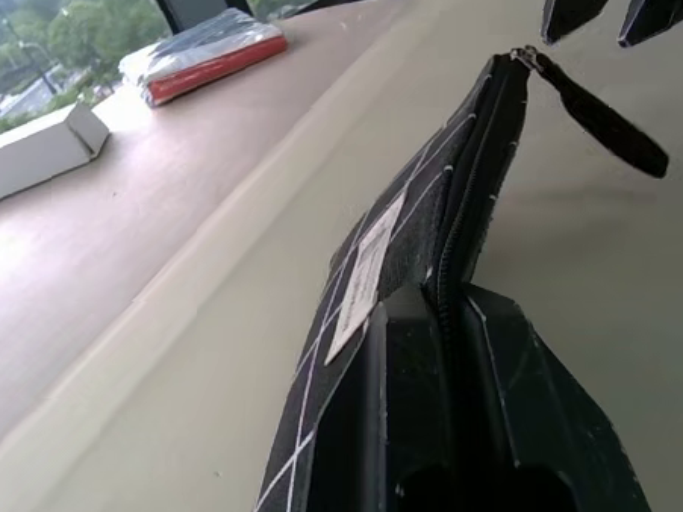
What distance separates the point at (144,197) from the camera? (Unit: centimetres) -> 40 cm from the camera.
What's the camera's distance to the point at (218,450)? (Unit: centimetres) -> About 20 cm from the camera.
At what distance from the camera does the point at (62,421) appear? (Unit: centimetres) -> The camera is 24 cm from the point at (62,421).
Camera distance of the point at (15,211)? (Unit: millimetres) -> Around 473 mm.
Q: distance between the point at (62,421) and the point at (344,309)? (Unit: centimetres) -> roughly 17 cm
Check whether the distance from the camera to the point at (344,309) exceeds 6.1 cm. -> Yes
